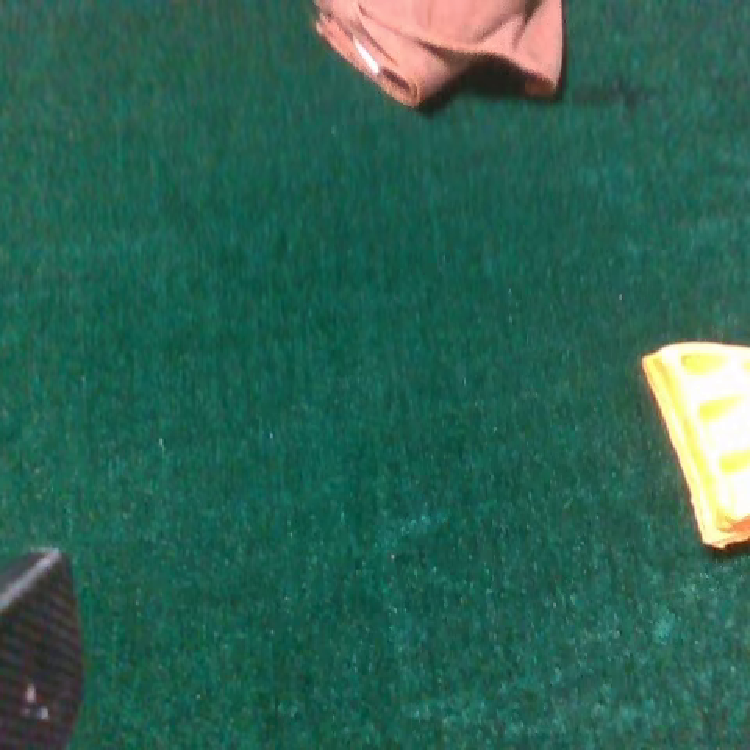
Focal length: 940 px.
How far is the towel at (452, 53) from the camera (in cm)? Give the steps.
Actual size ≈ 11.4 cm
Endpoints: (339, 53), (563, 53)
Size in the image = 563 - 339 = 224 px
Depth = focal length * actual size / size in the image = 940 * 11.4 / 224 = 47.8 cm
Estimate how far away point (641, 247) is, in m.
0.449
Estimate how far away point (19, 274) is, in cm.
43.8
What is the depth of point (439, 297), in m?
0.437
